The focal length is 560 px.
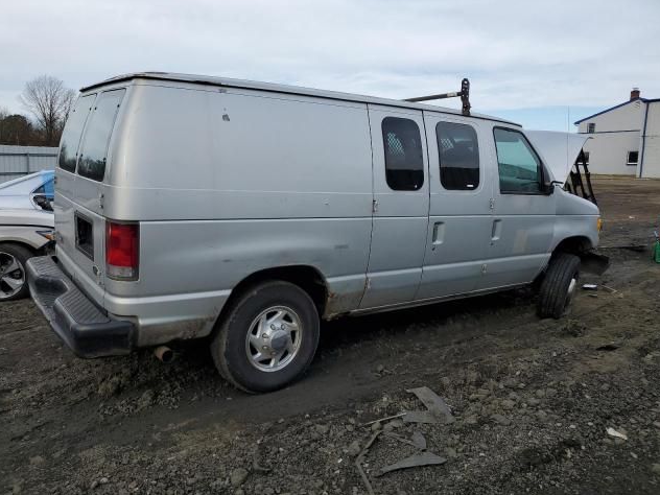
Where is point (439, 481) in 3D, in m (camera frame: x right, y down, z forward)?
(0.60, 1.28, 3.08)

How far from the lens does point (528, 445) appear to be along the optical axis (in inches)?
136

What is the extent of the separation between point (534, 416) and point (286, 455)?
1.73m

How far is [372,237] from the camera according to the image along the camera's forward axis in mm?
4395

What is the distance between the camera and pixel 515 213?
5496 millimetres

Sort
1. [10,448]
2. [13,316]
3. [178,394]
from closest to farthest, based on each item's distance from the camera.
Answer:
[10,448] < [178,394] < [13,316]

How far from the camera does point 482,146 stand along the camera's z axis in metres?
5.25

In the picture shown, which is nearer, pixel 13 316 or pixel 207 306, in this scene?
pixel 207 306

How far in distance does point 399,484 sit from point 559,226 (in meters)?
3.95

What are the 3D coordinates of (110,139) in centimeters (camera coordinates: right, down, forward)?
(-136, -67, 347)

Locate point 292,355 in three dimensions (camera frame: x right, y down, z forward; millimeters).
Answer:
(-275, 801, 4168)

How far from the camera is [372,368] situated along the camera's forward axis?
468 centimetres

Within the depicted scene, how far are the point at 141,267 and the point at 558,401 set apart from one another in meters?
3.03

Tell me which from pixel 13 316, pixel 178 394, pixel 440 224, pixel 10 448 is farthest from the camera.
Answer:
pixel 13 316

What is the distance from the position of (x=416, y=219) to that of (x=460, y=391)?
4.60 ft

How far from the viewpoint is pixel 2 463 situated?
10.4 ft

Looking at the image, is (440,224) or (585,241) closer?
(440,224)

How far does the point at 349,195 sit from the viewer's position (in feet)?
13.8

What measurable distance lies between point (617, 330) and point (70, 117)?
18.6 feet

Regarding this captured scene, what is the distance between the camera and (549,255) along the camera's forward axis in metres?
6.06

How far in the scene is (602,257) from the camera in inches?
263

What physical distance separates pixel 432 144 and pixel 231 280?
218cm
